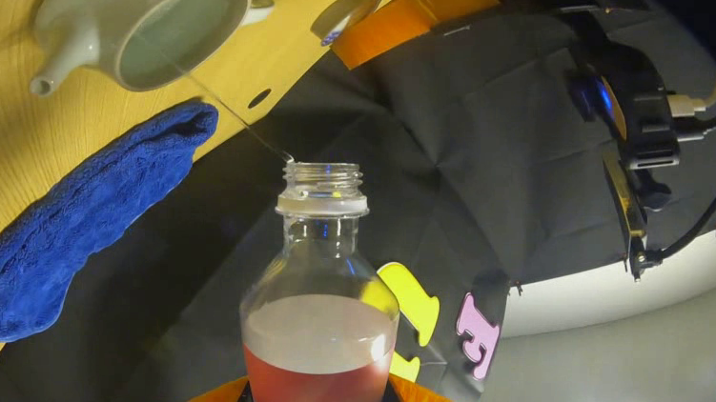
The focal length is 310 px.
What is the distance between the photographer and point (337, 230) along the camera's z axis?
96 millimetres

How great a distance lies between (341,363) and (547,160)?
1.117 metres

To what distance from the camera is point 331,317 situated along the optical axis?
0.276 ft

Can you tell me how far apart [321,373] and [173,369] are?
356 millimetres

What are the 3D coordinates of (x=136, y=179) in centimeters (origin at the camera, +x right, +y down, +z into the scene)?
(-19.1, -2.9, 21.8)

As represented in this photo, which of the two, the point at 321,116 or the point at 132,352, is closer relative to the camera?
the point at 132,352

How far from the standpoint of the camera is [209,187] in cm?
46.8

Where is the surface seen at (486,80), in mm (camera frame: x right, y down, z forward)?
(420, -448, 852)

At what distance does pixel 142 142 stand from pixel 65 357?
1.051 ft

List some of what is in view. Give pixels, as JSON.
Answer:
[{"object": "open teapot", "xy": [151, 12]}, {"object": "upturned water bottle", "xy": [319, 341]}]

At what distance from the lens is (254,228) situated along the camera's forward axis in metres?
0.483

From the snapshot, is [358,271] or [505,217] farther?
[505,217]

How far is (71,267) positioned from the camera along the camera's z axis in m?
0.178

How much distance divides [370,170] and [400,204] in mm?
128

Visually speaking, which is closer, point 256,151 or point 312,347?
point 312,347

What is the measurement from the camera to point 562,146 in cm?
89.2

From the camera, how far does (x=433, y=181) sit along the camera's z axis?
0.841 meters

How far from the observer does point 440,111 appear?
85.1 centimetres
